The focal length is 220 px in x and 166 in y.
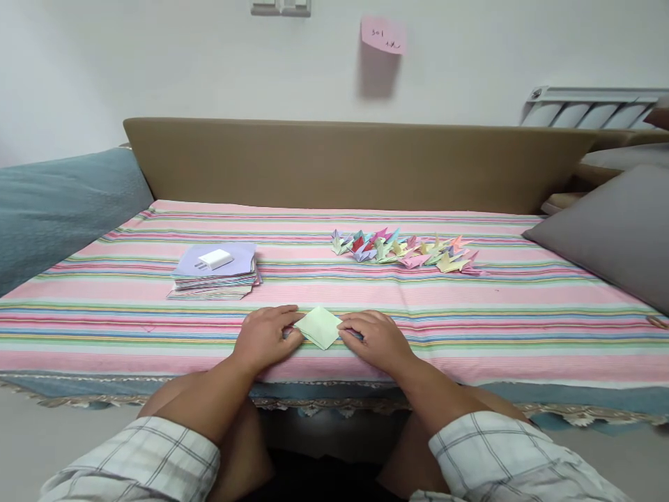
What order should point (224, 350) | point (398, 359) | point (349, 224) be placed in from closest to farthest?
1. point (398, 359)
2. point (224, 350)
3. point (349, 224)

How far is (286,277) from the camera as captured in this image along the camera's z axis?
0.475 meters

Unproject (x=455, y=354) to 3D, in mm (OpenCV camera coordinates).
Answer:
(188, 216, 366)

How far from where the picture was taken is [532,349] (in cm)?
38.2

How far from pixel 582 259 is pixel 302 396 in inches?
31.41

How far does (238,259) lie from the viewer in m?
0.436

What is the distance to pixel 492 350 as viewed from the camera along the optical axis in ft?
1.229

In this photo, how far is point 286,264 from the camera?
52.6cm

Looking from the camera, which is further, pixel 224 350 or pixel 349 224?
pixel 349 224

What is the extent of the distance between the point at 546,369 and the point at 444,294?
190 millimetres

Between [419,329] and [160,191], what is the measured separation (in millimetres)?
993

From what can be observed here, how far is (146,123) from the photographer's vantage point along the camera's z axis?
639 millimetres

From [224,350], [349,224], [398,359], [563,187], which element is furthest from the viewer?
[563,187]

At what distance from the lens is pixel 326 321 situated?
1.237 ft

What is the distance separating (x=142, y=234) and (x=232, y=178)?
35.6cm

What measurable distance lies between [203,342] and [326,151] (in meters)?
0.743

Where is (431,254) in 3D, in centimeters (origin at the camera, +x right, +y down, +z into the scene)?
(23.0, 1.1, 55.7)

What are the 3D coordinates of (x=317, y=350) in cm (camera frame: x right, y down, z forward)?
(-2.7, 20.4, 34.2)

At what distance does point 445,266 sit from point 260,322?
1.407 ft

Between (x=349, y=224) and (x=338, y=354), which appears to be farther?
(x=349, y=224)

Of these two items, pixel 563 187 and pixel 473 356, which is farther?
pixel 563 187

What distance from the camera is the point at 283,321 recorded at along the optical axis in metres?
0.328

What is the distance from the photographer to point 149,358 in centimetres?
32.1
